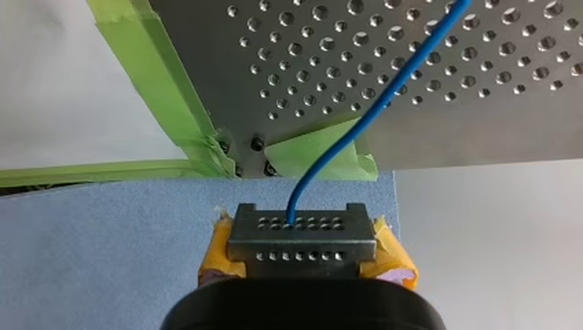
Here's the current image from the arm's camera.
(1) Distance from the perforated table at column 440, row 103 to pixel column 486, row 290? Round it. Tell me briefly.
Solution: roughly 21 inches
(2) Depth estimate for the perforated table at column 440, row 103, please. Round it. Tell me briefly.
Solution: The camera is 11 inches from the perforated table at column 440, row 103.
(3) Compute the depth of pixel column 552, row 90 in camera coordinates. Round it. Tell me briefly.
Solution: 10 inches.
